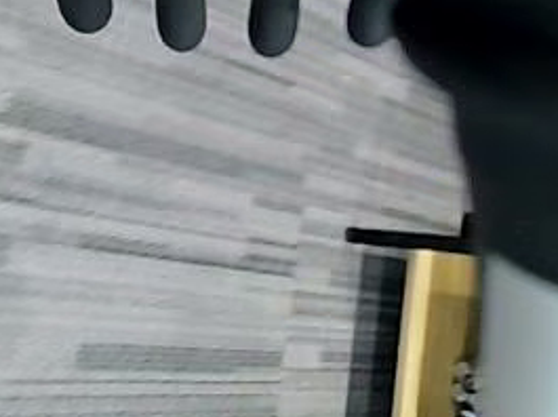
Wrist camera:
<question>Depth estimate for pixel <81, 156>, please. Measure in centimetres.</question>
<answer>It's 68.6 cm away.</answer>
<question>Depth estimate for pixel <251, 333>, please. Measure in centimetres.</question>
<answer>It's 85.9 cm away.</answer>
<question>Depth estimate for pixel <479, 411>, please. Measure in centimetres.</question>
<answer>It's 7.0 cm away.</answer>
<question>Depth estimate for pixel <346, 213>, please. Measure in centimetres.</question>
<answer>It's 95.9 cm away.</answer>
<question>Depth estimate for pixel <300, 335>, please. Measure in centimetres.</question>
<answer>It's 91.7 cm away.</answer>
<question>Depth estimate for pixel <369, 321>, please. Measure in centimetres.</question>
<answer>It's 101.1 cm away.</answer>
